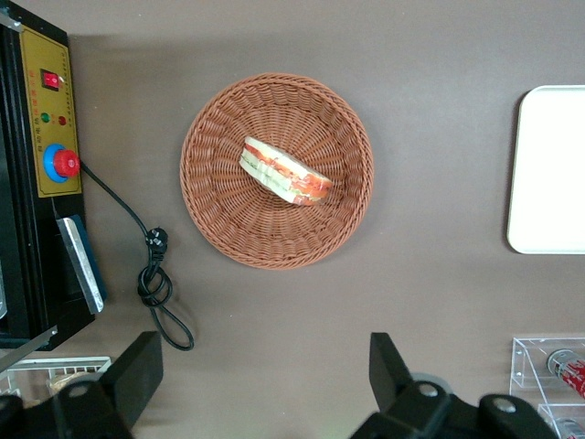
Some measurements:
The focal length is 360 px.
(1) how wide the sandwich at pixel (283,172) is (metres)?
Solution: 0.052
(2) Compute the real length of the sandwich at pixel (283,172). Answer in metres.
Solution: 0.144
(3) Does the basket at pixel (228,210) surpass 0.1 m in width?
Solution: yes
(4) Let me check the distance from the basket at pixel (228,210) to the sandwich at pixel (283,172). Answer in metres.
Solution: 0.153
